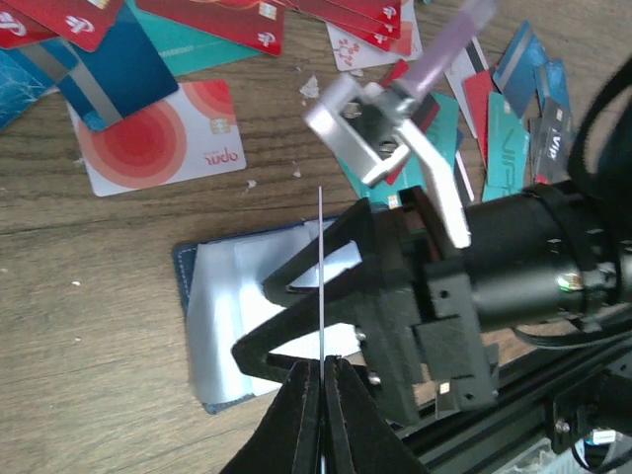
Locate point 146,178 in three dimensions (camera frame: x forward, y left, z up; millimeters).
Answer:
(213, 96, 34)

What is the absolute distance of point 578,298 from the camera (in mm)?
145

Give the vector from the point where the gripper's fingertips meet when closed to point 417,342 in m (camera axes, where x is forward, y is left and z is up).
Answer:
(0.045, -0.035, -0.002)

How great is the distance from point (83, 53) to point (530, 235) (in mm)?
226

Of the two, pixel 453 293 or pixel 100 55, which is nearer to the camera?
pixel 453 293

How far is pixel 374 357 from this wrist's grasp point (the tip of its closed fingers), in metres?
0.050

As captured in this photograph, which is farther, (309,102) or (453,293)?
(309,102)

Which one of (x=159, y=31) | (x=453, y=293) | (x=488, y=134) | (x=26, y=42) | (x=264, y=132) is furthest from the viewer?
(x=488, y=134)

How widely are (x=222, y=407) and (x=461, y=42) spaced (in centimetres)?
22.8

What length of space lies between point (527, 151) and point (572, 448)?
344mm

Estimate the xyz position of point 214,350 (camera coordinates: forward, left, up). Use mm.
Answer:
(218, 59, -62)

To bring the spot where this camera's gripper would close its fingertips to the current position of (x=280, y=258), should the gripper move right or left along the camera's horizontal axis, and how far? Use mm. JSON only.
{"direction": "left", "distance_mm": 25}

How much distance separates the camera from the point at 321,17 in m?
0.260

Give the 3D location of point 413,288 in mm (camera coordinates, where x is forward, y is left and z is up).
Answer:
(139, -34, -17)

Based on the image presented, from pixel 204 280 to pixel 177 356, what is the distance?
5.1 cm

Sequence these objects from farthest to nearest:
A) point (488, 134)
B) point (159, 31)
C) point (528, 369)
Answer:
point (528, 369) > point (488, 134) > point (159, 31)

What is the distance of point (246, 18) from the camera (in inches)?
9.27

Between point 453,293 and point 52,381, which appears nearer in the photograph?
point 453,293

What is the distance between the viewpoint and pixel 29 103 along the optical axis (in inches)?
7.27

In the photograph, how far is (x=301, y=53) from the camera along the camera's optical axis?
257 millimetres

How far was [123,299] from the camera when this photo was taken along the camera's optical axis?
0.690ft

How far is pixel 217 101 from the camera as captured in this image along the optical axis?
0.757 ft

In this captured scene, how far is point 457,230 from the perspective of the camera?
0.144 meters

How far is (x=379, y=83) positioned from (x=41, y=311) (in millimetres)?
259

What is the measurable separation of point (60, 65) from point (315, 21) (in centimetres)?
15.7

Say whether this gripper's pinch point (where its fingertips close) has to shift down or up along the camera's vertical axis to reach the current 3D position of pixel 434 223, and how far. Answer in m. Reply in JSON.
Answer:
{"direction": "up", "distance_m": 0.041}

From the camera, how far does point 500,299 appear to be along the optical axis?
14.8 cm
